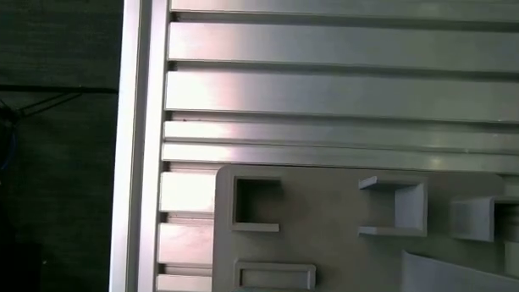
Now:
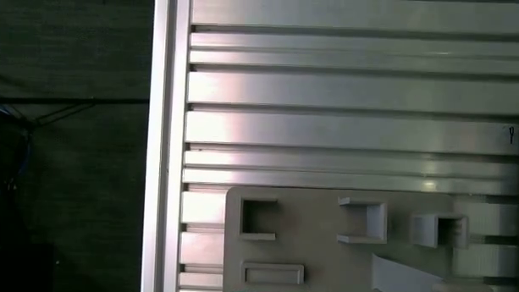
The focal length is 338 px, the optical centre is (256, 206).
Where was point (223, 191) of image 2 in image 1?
[213, 172]
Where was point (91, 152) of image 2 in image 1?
[81, 146]
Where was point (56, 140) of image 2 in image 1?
[43, 132]
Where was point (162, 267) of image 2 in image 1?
[136, 267]
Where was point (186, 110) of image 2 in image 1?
[167, 70]
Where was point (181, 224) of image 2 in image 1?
[160, 213]
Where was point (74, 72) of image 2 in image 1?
[62, 61]
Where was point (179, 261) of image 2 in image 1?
[158, 260]
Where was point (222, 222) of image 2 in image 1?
[211, 210]
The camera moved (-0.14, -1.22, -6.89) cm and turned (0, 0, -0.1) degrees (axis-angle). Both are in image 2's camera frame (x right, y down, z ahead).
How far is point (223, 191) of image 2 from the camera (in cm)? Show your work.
In image 1: (213, 172)
Lens distortion: small
With the camera's turn undone = (213, 172) rotated by (0, 0, 0.1) degrees = (213, 172)
Disparity in y = 172 - 191 = -19 px
Pixels from centre = 172 - 206 = -34 px
Depth = (focal length * move down - pixels from centre * move ahead) / disparity = (338 * (-1.22) - (-34) * (-6.89)) / (-19) = (-412.36 - 234.26) / (-19) = -646.62 / (-19) = 34.0 cm
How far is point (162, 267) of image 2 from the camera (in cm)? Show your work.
In image 1: (136, 267)
Lens distortion: small
With the camera's turn undone = (136, 267) rotated by (0, 0, 0.1) degrees = (136, 267)
Disparity in x = 136 - 162 = -26 px
Pixels from centre = 136 - 256 = -120 px
Depth = (focal length * move right - pixels from centre * move ahead) / disparity = (338 * (-0.14) - (-120) * (-6.89)) / (-26) = (-47.32 - 826.8) / (-26) = -874.12 / (-26) = 33.6 cm
